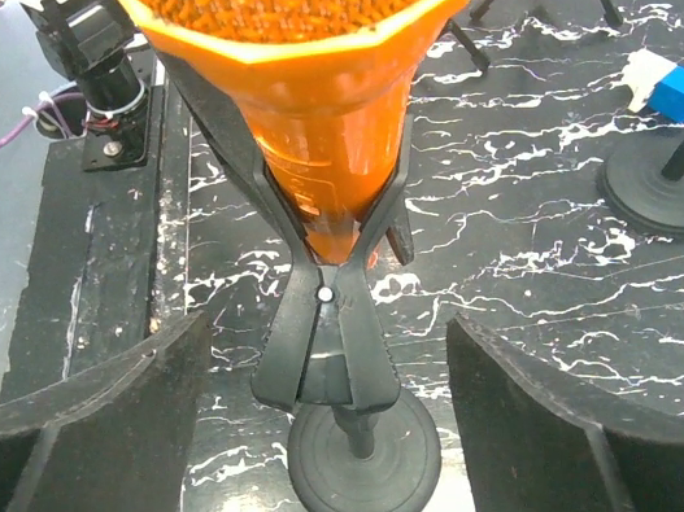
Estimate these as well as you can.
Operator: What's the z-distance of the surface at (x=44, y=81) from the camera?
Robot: The surface at (x=44, y=81) sits about 617 millimetres away.
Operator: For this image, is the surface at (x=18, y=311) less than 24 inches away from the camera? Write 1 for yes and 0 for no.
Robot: 1
